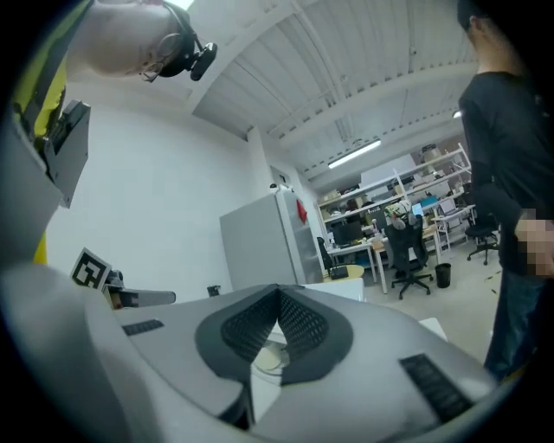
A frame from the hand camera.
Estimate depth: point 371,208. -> 2.58 m or so.
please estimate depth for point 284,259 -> 0.70 m from the camera.
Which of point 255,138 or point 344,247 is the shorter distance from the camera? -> Point 255,138 is closer to the camera.
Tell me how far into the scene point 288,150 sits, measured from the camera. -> Roughly 2.58 m.
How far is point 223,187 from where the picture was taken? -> Looks like 1.22 m.
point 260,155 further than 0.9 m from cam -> Yes.
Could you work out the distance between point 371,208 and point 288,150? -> My estimate is 2.25 m.
